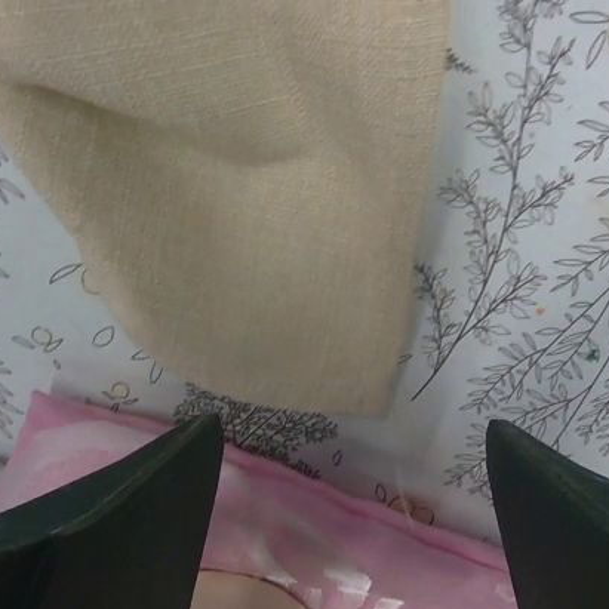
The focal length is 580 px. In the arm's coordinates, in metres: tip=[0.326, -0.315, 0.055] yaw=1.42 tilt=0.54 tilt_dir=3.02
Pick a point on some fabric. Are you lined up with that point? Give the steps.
Fabric: at (228, 154)
Going straight down, the gripper lands at: (355, 388)
Offset right in the image: about -0.033 m
Offset up in the image: about 0.067 m
Image right, in the arm's axes = (cos(yaw), sin(yaw)) = (cos(1.42), sin(1.42)) = (0.150, 0.989)
Image up, in the arm's axes = (-sin(yaw), cos(yaw)) = (-0.989, 0.150)
Move = offset right * image right + offset up * image up = -0.033 * (0.150, 0.989) + 0.067 * (-0.989, 0.150) = (-0.071, -0.023) m
New position = tip + move = (0.326, -0.315) + (-0.071, -0.023) = (0.255, -0.338) m
Length of the move = sqrt((-0.071)^2 + (-0.023)^2) = 0.075 m
Lined up (within 0.02 m)? 0.075 >= 0.02, so no
